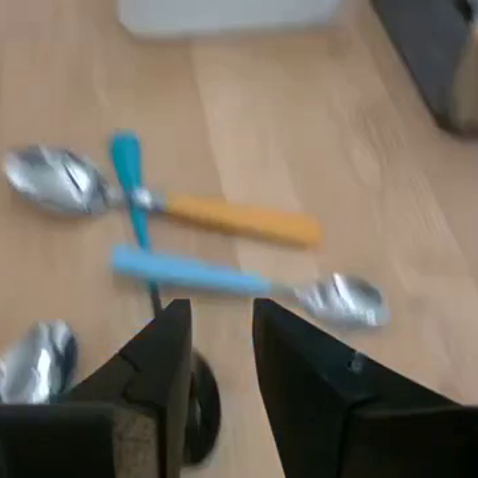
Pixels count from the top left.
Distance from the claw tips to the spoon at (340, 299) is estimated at 15.1 cm.
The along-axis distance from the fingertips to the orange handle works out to 15.0 cm.
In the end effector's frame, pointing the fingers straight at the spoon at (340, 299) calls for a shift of 7.8 cm right and 5.8 cm down.
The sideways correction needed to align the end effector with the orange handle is 4.5 cm right.
